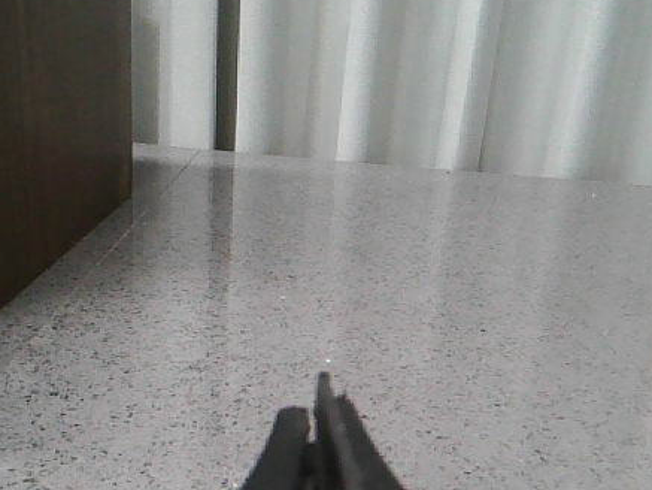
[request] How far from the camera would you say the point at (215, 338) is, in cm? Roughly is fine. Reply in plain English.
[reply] 38 cm, roughly.
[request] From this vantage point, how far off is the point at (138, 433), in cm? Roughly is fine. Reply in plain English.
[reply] Somewhere near 29 cm.
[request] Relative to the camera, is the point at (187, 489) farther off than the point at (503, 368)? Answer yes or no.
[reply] no
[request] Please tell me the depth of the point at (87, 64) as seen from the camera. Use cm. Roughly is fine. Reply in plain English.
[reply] Approximately 48 cm.
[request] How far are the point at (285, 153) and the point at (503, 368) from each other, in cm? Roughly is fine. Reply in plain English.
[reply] That's roughly 47 cm.
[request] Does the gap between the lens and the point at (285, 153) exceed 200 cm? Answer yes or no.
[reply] no
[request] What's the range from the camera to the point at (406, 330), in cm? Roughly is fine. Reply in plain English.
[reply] The depth is 41 cm.
